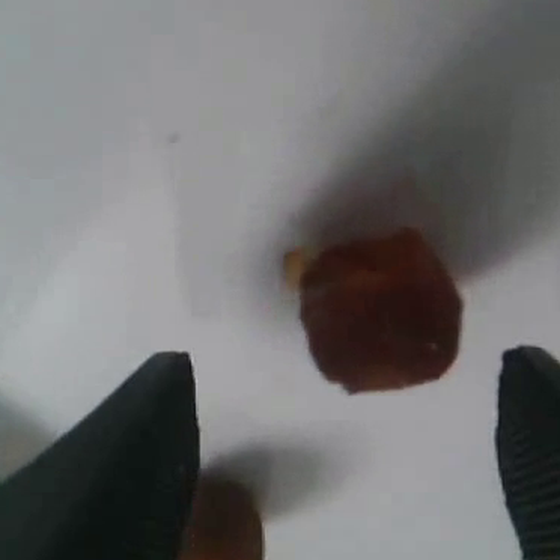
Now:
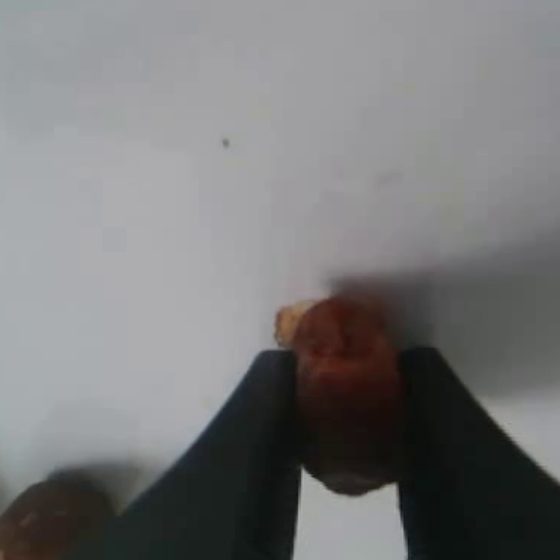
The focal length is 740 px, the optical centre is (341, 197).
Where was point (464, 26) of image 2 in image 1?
out of view
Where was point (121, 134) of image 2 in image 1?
[104, 151]
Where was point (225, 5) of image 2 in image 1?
[125, 4]
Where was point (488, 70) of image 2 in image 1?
out of view
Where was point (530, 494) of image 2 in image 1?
on the gripper
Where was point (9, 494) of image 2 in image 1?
hidden
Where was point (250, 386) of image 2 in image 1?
on the gripper
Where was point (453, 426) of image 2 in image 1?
on the gripper
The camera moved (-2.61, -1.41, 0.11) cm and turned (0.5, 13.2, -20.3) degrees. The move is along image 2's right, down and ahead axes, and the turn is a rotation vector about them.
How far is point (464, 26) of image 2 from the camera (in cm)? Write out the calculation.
In image 1: out of view, so can't triangulate
Estimated depth ≈ 9.5 cm
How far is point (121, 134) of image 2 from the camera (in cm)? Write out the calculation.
In image 1: (104, 151)
Lens distortion: small
Corrected for the turn = (104, 151) rotated by (-0.5, -13.2, 20.3) degrees = (-64, 33)
Disparity in x = -64 − 121 = -185 px
Pixels from centre = -64 − 341 = -405 px
Depth = (focal length × move right − pixels from centre × move ahead) / disparity = (740 × (-2.61) − (-405) × 0.11) / (-185) = (-1931.4 − (-44.55)) / (-185) = -1886.85 / (-185) = 10.2 cm
